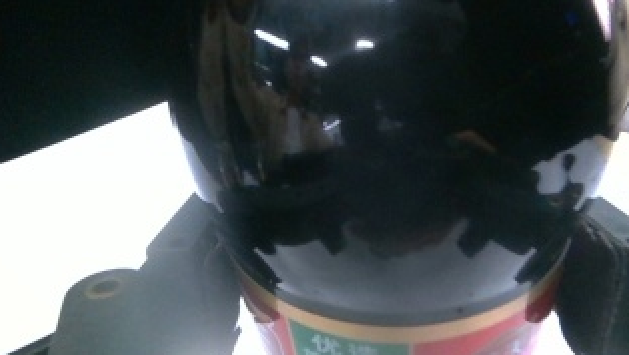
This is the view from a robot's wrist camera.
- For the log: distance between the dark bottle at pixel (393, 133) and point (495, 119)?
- 11 millimeters
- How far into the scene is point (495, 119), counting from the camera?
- 44 millimeters
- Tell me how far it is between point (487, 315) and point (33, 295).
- 268 millimeters
